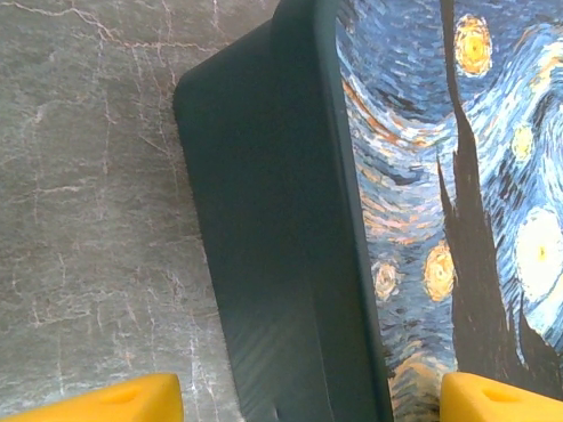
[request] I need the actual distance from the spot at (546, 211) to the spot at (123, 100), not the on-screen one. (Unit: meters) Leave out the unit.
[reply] 0.116
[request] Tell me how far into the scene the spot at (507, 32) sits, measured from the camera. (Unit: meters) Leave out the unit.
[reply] 0.097
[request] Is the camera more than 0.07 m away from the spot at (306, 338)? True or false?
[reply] true
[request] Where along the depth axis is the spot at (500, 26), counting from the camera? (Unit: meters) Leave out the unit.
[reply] 0.096
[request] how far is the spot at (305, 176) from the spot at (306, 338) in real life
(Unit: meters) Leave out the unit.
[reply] 0.037
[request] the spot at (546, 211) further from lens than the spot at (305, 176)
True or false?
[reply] true
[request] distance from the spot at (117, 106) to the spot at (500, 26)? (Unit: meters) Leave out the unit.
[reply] 0.098
